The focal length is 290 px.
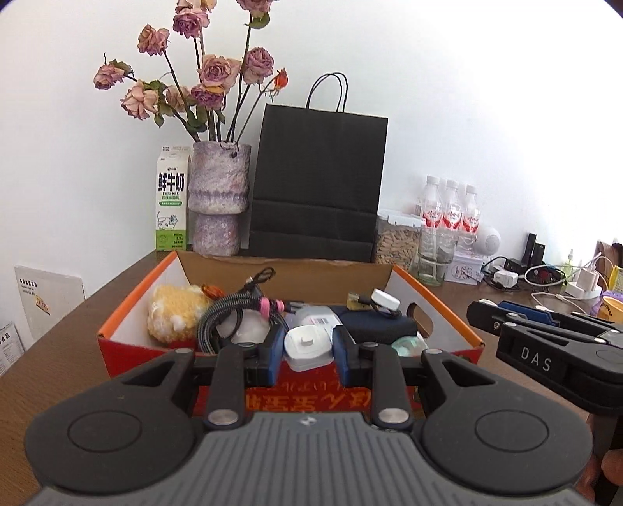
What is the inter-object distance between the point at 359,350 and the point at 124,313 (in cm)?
21.7

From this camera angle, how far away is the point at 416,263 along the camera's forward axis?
63.3 centimetres

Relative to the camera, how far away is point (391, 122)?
63.6cm

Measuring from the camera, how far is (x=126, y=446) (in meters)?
0.041

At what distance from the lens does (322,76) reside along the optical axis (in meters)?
0.582

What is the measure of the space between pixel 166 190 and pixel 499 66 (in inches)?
38.51

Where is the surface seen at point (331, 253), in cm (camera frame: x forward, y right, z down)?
(61.0, 4.7, -1.4)

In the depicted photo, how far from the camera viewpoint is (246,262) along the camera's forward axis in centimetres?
40.7

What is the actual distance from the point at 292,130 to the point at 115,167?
1.649 ft

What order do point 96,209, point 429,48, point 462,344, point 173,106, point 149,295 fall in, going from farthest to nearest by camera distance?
1. point 96,209
2. point 429,48
3. point 173,106
4. point 149,295
5. point 462,344

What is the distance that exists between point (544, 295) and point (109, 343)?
0.875 m

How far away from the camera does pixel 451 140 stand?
651 millimetres

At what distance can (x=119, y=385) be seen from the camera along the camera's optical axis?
0.205 ft

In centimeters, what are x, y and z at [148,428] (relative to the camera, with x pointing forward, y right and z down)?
(4.8, -3.5, 3.6)

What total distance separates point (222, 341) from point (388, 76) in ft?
2.264

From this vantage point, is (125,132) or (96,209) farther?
(96,209)

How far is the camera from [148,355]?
179mm

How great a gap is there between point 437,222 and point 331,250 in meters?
0.280

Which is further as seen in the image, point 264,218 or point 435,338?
point 264,218

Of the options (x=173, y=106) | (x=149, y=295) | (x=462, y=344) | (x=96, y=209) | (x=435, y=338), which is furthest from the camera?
(x=96, y=209)

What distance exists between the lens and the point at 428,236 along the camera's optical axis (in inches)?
23.77

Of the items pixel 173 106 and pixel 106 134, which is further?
pixel 106 134

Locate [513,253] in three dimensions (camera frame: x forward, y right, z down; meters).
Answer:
(0.754, 0.642, -0.022)
